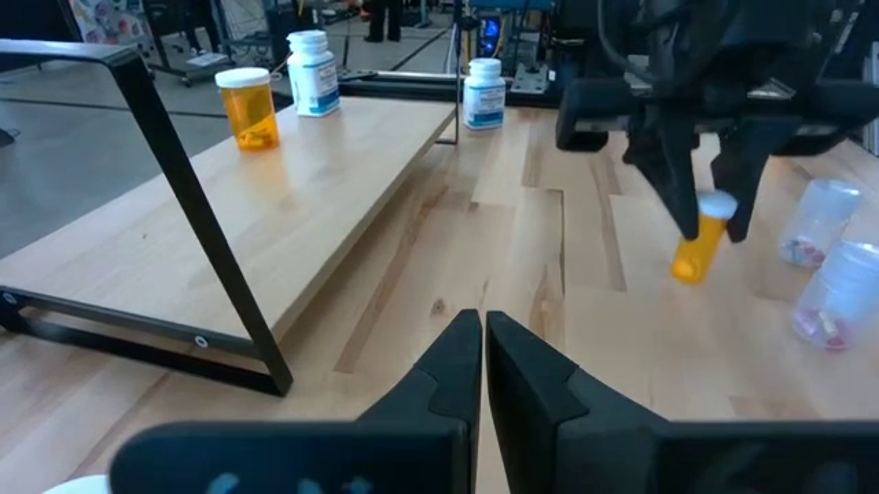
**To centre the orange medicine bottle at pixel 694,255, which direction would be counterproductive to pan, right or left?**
left

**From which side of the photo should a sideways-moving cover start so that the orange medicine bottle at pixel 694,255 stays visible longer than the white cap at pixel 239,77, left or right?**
left

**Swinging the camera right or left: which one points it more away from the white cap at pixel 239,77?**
right

